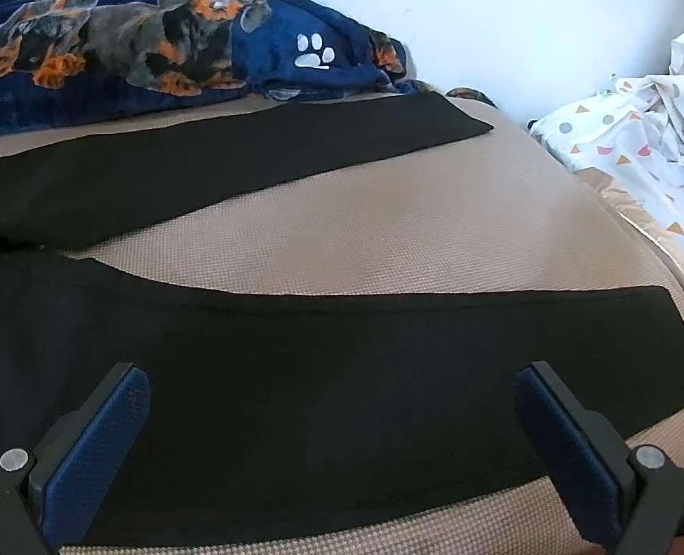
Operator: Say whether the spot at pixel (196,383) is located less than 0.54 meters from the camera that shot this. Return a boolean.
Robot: True
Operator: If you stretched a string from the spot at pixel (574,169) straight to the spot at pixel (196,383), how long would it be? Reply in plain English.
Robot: About 0.762 meters apart.
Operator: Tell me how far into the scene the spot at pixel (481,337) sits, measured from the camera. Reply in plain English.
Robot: 0.295 meters, roughly.
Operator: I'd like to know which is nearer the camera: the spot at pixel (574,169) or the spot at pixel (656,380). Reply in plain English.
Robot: The nearer one is the spot at pixel (656,380).
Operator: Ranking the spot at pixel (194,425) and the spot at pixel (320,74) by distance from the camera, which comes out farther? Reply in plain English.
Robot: The spot at pixel (320,74) is the farther one.
